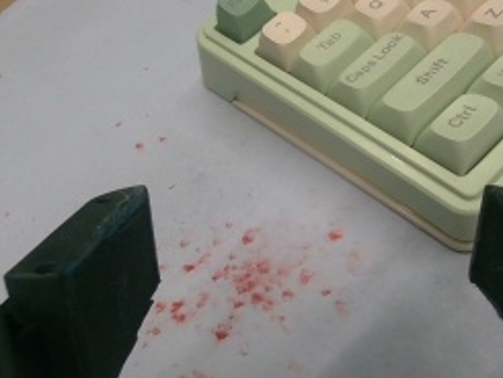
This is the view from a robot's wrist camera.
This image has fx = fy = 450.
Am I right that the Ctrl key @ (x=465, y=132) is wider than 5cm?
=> No.
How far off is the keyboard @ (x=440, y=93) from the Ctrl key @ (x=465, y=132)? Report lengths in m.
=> 0.018m.
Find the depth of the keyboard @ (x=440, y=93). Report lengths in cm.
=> 13.3cm.
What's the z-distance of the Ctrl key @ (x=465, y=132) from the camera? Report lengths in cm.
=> 12.3cm.
